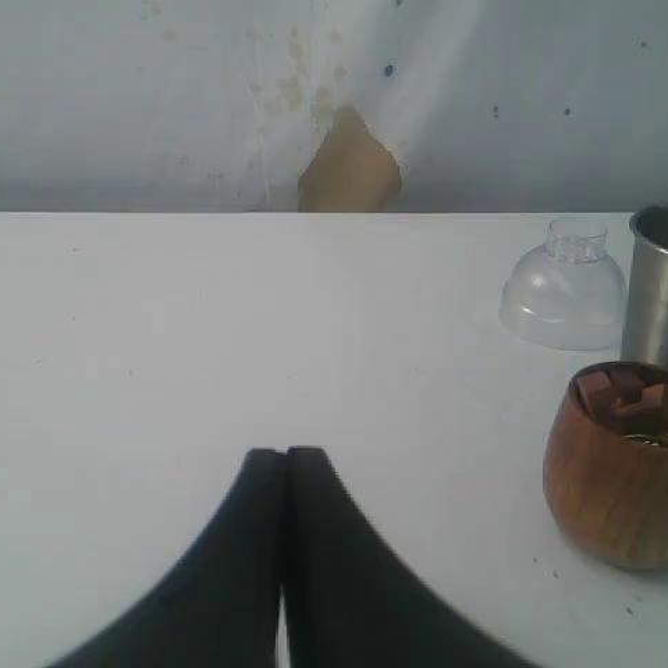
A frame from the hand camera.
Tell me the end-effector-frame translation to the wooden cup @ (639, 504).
Right by 15.1 centimetres; down by 10.8 centimetres; forward by 14.1 centimetres
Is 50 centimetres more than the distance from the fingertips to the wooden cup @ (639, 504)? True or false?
True
